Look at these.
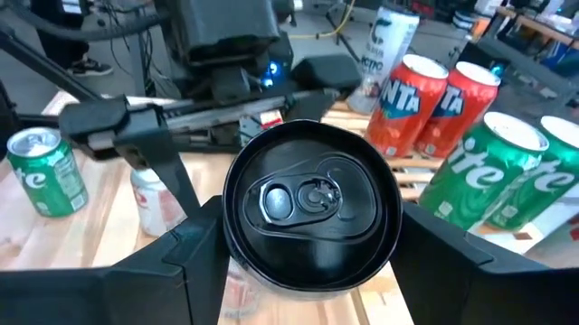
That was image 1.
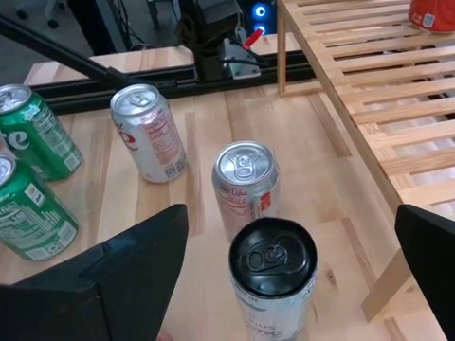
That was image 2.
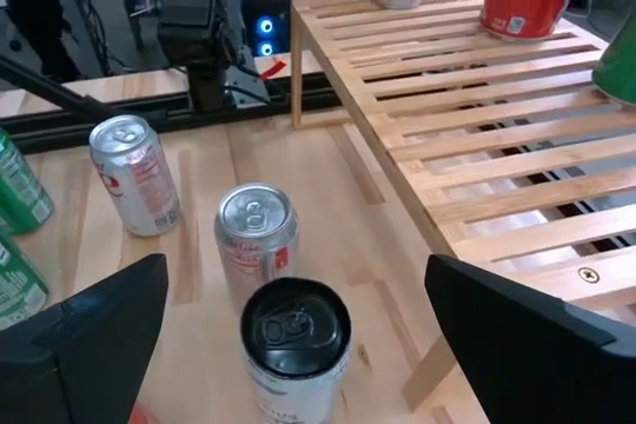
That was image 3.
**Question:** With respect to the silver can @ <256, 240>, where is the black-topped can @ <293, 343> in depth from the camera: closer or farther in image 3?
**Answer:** closer

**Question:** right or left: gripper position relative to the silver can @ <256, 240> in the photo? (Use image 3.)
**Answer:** right

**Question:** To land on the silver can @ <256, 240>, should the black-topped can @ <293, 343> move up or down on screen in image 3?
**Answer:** up

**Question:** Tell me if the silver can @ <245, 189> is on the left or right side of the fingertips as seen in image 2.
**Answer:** left

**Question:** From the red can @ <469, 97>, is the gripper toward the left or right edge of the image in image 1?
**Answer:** left

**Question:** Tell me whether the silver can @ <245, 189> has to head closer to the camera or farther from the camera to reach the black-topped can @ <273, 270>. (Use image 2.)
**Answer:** closer

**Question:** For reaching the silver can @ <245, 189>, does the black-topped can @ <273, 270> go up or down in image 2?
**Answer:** up

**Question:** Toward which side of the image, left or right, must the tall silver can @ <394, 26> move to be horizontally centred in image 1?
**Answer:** left

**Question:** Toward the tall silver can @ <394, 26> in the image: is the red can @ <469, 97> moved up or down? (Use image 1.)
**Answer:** up

